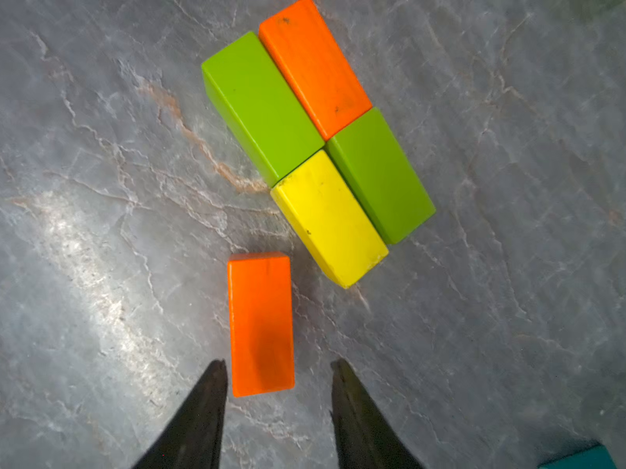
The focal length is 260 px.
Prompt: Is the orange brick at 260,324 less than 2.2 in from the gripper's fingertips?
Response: Yes.

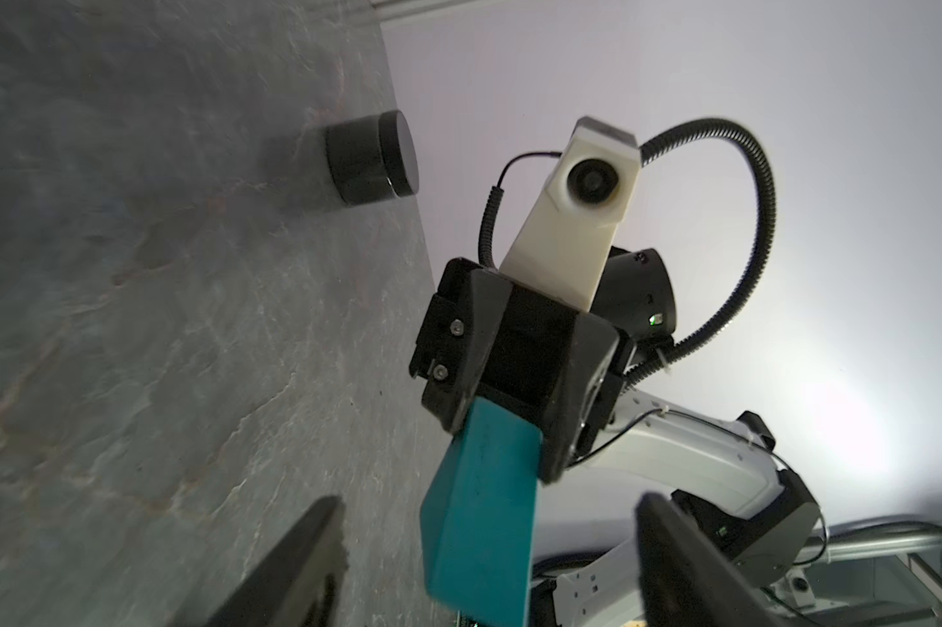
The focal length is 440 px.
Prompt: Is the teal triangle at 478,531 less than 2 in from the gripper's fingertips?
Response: Yes.

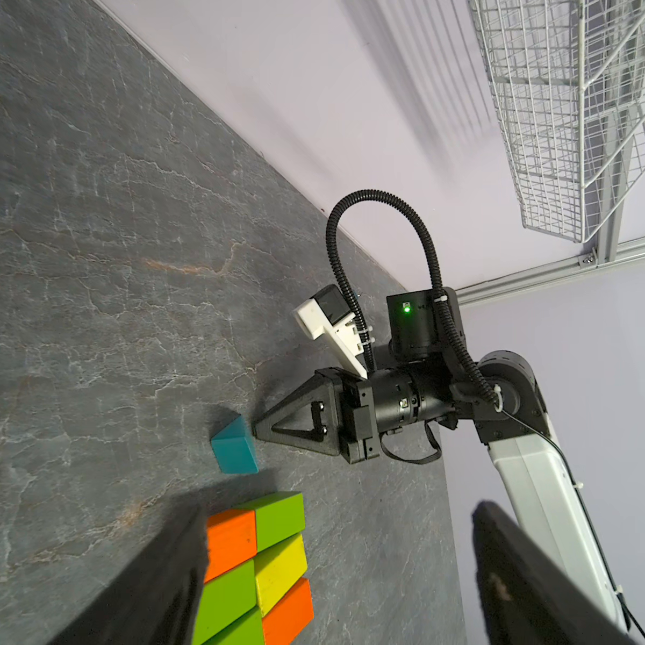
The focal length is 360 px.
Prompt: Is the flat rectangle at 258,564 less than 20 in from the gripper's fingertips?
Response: Yes.

